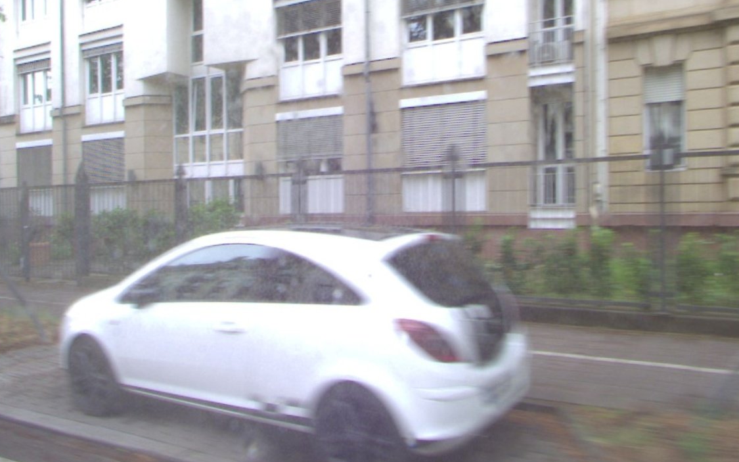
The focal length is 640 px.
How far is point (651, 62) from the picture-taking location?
505 inches

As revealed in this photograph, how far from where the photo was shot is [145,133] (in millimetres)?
19892

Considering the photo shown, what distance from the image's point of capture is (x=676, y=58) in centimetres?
1260

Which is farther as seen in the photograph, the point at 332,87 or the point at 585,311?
the point at 332,87

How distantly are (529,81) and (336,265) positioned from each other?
11.2 metres

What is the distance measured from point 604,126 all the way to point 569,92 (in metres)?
1.39

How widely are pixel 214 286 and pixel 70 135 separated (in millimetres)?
19402

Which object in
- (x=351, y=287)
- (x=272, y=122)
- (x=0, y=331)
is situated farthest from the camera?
(x=272, y=122)

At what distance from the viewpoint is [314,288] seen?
417cm

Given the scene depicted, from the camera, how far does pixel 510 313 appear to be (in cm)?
445

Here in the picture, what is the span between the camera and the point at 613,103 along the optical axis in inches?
520

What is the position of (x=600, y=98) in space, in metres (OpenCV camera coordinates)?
(4.72, -2.63, 13.33)

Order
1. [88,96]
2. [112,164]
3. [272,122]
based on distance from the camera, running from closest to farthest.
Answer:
[272,122]
[88,96]
[112,164]

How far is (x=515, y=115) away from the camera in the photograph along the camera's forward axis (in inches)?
557

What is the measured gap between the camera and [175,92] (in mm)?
20039

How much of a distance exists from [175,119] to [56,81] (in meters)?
5.40

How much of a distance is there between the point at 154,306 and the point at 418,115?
453 inches

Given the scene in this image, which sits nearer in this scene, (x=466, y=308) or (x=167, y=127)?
(x=466, y=308)

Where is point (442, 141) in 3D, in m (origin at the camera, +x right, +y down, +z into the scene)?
(1.69, -2.02, 15.08)

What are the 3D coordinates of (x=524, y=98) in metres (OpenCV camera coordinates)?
(3.36, -2.78, 14.05)

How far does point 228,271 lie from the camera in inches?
233

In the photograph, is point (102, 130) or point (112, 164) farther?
point (112, 164)

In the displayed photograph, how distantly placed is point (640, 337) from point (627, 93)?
727 centimetres
